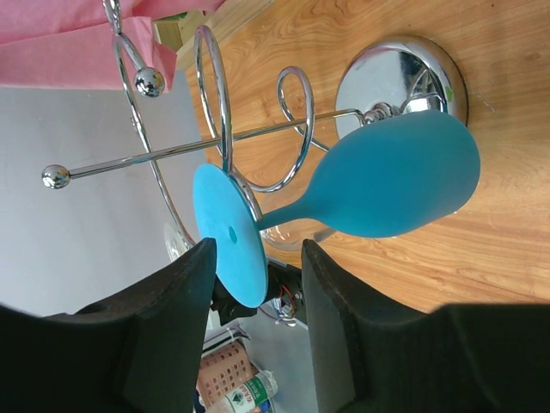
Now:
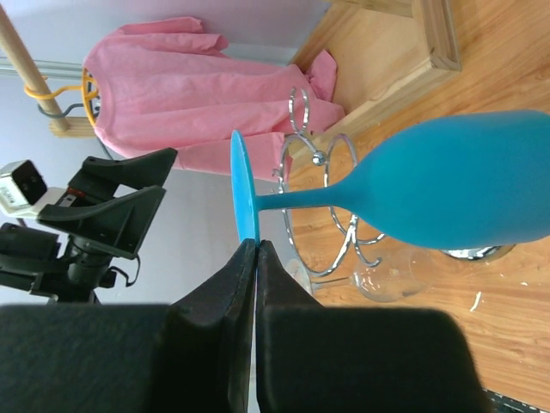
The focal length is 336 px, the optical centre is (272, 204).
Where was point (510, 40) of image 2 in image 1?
out of view
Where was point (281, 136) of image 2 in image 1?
[147, 23]
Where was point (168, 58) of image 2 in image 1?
out of view
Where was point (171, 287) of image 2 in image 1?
[64, 226]
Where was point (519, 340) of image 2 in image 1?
[441, 269]
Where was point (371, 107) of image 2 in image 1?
out of view
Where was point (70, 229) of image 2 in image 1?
moved
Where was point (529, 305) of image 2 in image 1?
[456, 234]
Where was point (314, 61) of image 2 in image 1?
out of view
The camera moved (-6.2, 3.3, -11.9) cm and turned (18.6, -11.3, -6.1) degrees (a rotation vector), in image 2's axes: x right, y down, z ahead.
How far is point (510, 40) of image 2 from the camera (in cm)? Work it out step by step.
In image 1: out of view, so can't triangulate
Depth ≈ 37.9 cm
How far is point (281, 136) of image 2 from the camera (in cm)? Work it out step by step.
In image 1: (147, 23)
Lens distortion: small
Without the rotation = (147, 23) rotated by (-18.6, 11.3, 6.1) degrees = (239, 144)
Disparity in x = 239 − 281 = -42 px
Pixels from centre = 239 − 272 = -33 px
Depth = (focal length × move right − pixels from centre × move ahead) / disparity = (336 × (-6.2) − (-33) × (-11.9)) / (-42) = (-2083.2 − 392.7) / (-42) = -2475.9 / (-42) = 59.0 cm
